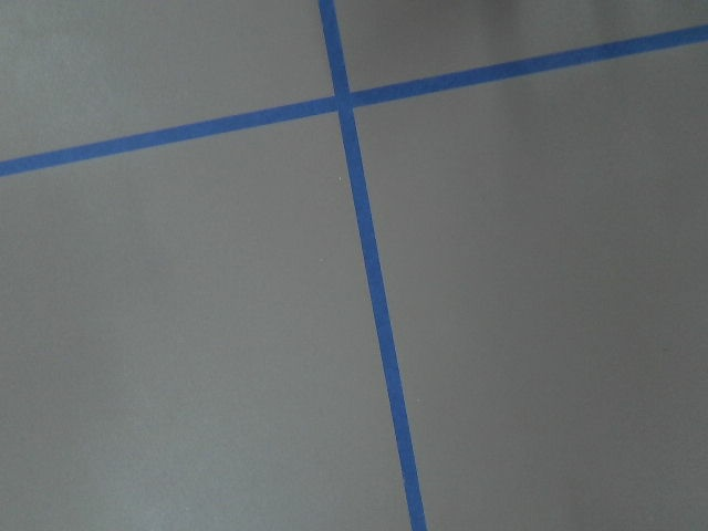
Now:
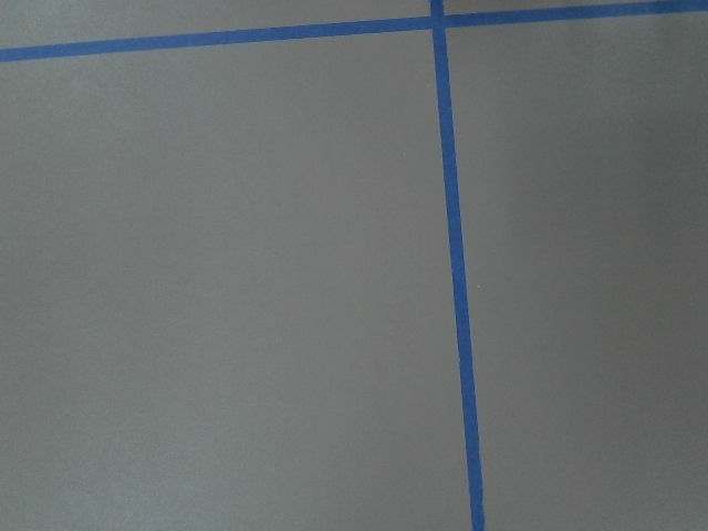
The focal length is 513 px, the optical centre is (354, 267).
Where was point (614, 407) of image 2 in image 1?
[581, 513]
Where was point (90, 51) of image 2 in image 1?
out of view
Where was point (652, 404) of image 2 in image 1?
[623, 506]
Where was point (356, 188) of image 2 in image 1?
[273, 301]
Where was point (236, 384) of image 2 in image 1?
[171, 519]
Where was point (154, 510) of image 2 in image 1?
out of view
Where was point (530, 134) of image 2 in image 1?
[461, 220]
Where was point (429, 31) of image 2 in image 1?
[335, 113]
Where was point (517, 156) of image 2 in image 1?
[448, 247]
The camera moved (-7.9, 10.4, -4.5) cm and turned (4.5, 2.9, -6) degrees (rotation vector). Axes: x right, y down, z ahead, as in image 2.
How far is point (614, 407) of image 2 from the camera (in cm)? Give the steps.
Same point in image 1: (581, 513)
Lens distortion: small
Corrected for the turn = (581, 513) rotated by (-4.5, -2.9, 6) degrees = (530, 581)
Disparity in y = 581 - 407 = 174 px
Pixels from centre = 581 - 267 = 314 px
Depth = (focal length * move down - pixels from centre * move ahead) / disparity = (513 * 10.4 - 314 * (-4.5)) / 174 = (5335.2 - (-1413)) / 174 = 6748.2 / 174 = 38.8 cm
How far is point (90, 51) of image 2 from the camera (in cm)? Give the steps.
Same point in image 1: out of view, so can't triangulate
Estimated depth ≈ 39.3 cm
